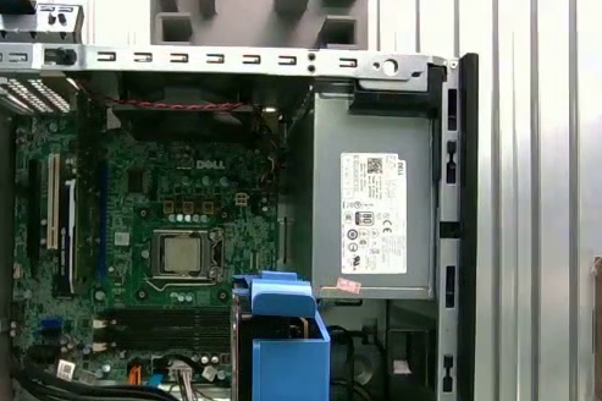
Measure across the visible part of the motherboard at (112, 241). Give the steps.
Real size: about 24.0 cm
Endpoints: (15, 239), (276, 247)
Size in the image = sqrt((276 - 15)^2 + (247 - 239)^2) = 261 px
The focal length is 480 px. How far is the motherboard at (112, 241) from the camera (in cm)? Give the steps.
Depth = focal length * real size / size in the image = 480 * 24.0 / 261 = 44.1 cm
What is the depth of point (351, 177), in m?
0.311
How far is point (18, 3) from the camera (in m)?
0.325
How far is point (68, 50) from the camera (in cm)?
28.9
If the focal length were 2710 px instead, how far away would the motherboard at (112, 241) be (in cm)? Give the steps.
Depth = focal length * real size / size in the image = 2710 * 24.0 / 261 = 249.2 cm
